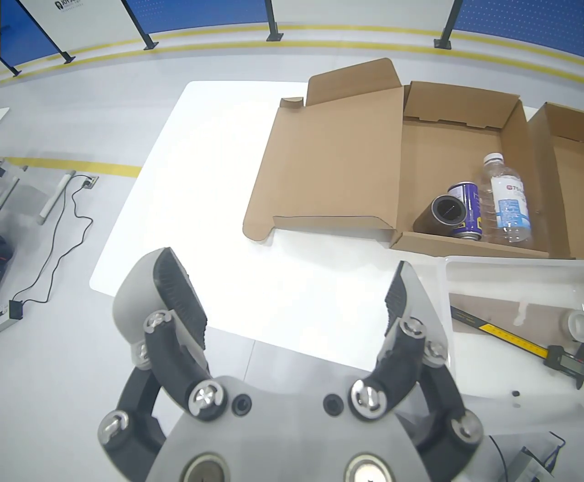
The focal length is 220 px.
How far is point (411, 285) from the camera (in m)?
0.104
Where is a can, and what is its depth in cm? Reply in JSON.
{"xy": [467, 191], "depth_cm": 34.1}
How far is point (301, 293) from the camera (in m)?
0.373
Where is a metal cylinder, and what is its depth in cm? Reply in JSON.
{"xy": [445, 213], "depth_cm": 32.7}
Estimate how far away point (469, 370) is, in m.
0.302
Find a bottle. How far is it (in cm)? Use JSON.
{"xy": [503, 206], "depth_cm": 30.8}
